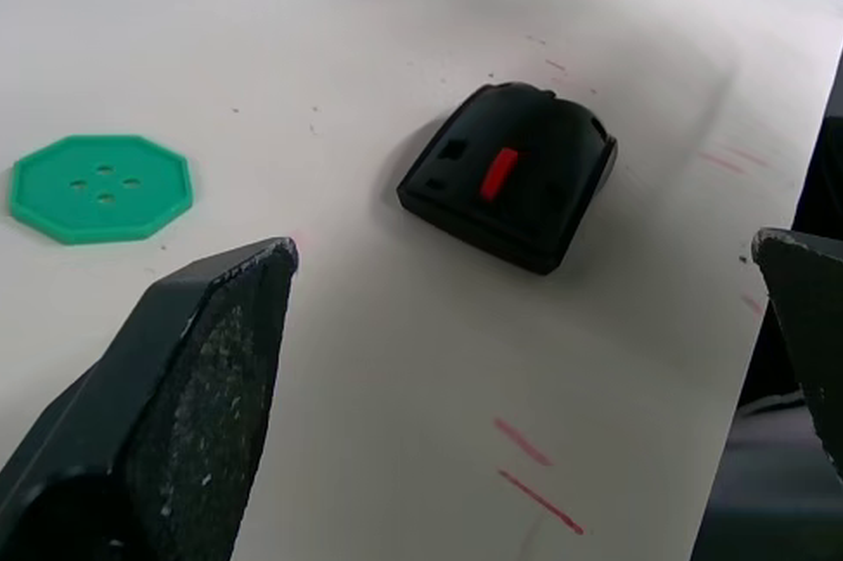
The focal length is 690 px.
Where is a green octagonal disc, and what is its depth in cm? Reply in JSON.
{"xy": [83, 189], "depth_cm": 18.9}
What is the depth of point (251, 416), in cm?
8.3
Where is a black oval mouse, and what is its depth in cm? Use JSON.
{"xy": [506, 179], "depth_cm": 22.3}
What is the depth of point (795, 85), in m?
0.432
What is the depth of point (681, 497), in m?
0.164
